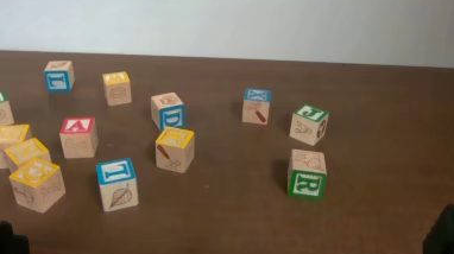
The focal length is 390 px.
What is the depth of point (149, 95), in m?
0.512
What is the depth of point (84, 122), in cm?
39.4
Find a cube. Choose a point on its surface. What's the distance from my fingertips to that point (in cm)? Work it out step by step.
Where the fingertips would meet: pixel (204, 245), depth ≈ 9.5 cm
Cube: pixel (115, 171), depth ≈ 32.9 cm
Forward = object depth - fingertip depth = 32.9 - 9.5 = 23.4 cm
Right of the fingertips ≈ -7.6 cm
Down from the fingertips ≈ 2.2 cm
Total distance = √(forward² + right² + down²) = √(23.4² + (-7.6)² + 2.2²) = 24.7 cm
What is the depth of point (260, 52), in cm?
61.7
